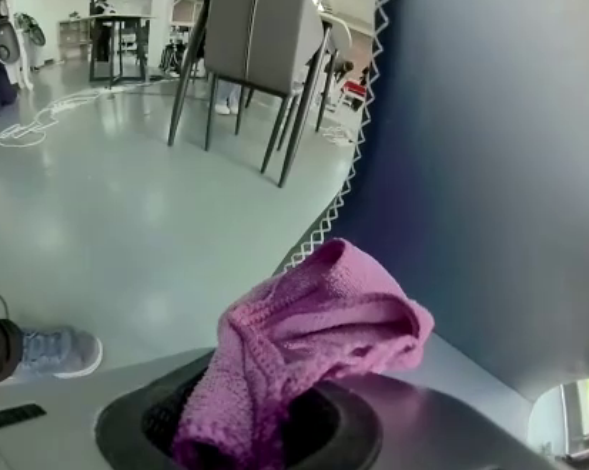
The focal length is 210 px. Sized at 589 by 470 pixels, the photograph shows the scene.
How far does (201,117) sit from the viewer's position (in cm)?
140.5

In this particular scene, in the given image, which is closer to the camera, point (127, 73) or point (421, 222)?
point (421, 222)

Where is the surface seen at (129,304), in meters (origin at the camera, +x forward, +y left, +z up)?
(0.440, 0.426, -0.185)

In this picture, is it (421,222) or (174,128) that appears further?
(174,128)

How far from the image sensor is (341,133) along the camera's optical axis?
2360 millimetres

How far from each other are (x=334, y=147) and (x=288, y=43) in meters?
1.334

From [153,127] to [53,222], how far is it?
925mm

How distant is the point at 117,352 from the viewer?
35.5cm

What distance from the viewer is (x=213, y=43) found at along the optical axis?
654mm

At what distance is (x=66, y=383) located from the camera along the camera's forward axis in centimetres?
24.6

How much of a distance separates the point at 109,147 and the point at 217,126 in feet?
2.512

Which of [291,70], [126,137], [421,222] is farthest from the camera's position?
[126,137]

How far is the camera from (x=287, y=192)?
1.077 meters

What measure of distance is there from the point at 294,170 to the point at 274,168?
0.460 ft

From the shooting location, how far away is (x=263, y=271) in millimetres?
696

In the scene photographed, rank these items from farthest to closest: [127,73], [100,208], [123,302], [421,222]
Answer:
[127,73]
[100,208]
[123,302]
[421,222]

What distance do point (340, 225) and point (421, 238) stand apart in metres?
0.055

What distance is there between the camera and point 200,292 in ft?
1.822

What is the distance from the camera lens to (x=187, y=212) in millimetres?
732

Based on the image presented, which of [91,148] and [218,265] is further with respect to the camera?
[91,148]

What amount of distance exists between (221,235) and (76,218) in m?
0.544

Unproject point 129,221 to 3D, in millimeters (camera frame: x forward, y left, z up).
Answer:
(601, 565, 51)

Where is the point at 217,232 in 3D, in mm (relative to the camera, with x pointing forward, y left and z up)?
(728, 271, 9)
